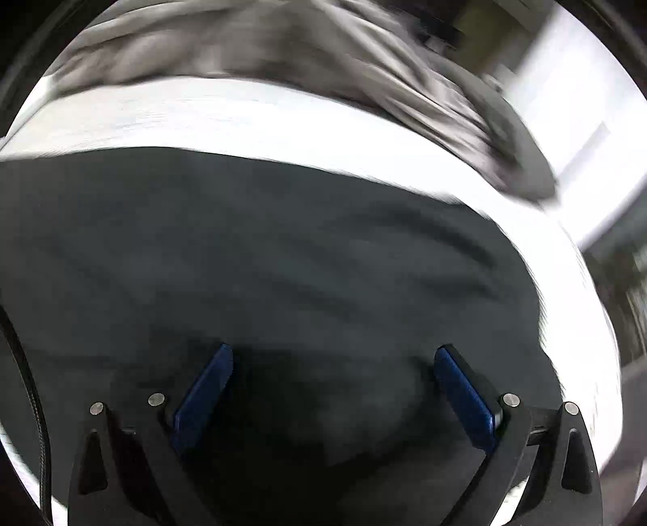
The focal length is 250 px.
true distance the point at (x=364, y=412) to the point at (x=352, y=153):
29.7 centimetres
depth reading for the point at (x=432, y=76):
42.2 centimetres
depth to the point at (x=352, y=153):
29.7 centimetres
the point at (x=294, y=430) → the point at (x=178, y=292) length:
9.3 centimetres
Distance (the point at (x=432, y=76), the point at (x=172, y=428)):
71.4 centimetres
camera-nearest of the point at (x=172, y=428) and the point at (x=364, y=412):
the point at (x=172, y=428)
measured depth of the point at (x=294, y=430):
9.6 centimetres
camera range to the point at (x=178, y=292):
11.7 centimetres
